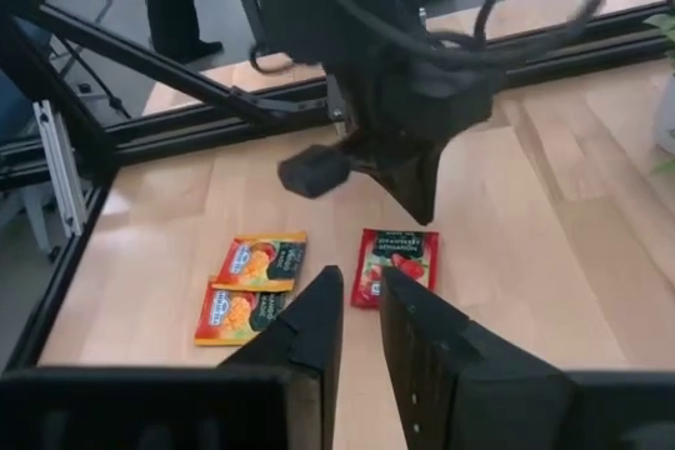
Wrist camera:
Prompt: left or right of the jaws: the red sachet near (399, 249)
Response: right

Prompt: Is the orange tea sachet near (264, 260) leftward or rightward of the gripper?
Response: left

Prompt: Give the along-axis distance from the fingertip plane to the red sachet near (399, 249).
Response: about 22 centimeters

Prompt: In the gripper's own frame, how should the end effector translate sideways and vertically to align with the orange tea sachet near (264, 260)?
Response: left by 7 centimeters; down by 11 centimeters

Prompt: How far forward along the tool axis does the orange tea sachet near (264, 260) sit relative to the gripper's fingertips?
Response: about 24 centimeters

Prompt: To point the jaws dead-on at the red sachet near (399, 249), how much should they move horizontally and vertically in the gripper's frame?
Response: right by 5 centimeters; down by 9 centimeters

